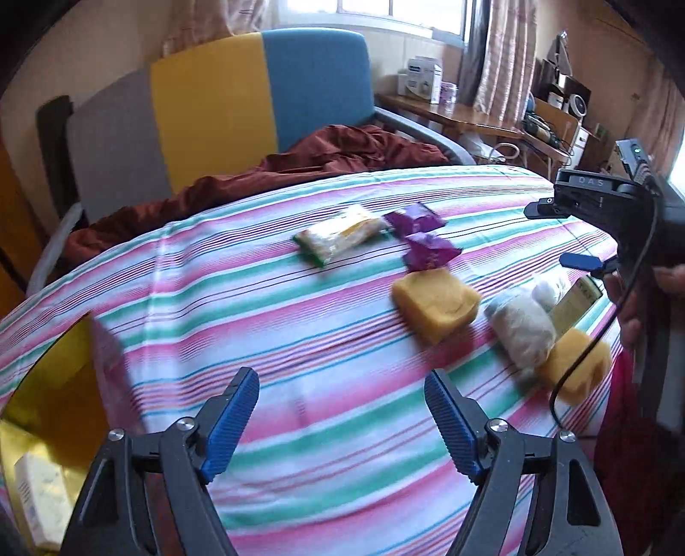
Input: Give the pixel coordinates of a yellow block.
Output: (434, 305)
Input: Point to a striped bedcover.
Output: (257, 299)
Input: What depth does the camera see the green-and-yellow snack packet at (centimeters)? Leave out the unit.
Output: 27
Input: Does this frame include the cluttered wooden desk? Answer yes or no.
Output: Yes.
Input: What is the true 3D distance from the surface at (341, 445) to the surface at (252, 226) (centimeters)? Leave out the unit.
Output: 27
